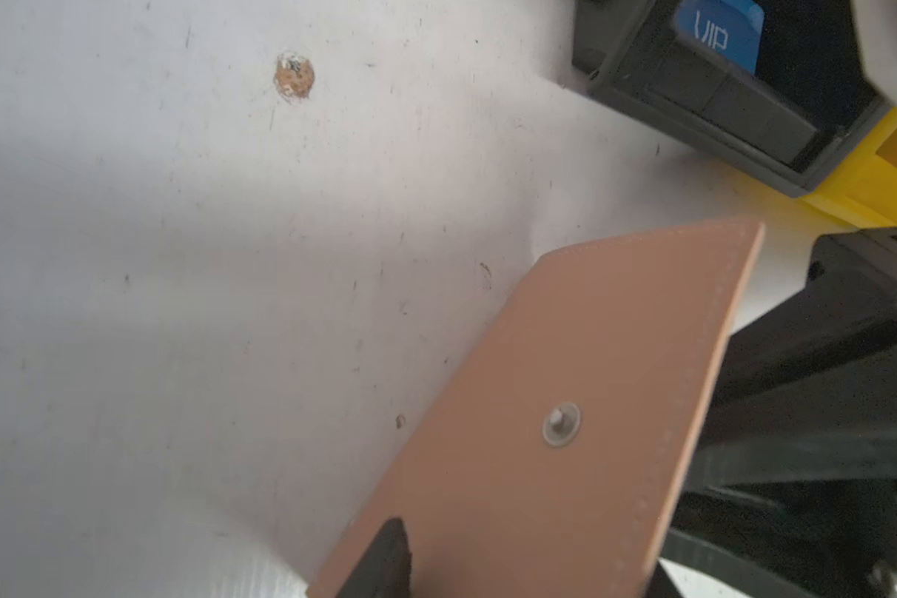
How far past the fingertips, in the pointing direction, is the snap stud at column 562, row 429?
0.4 inches.

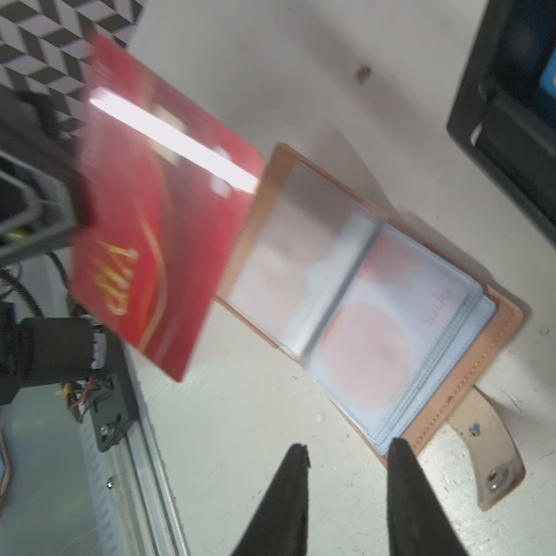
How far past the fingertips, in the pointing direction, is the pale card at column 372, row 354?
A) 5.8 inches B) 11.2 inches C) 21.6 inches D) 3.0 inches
D)

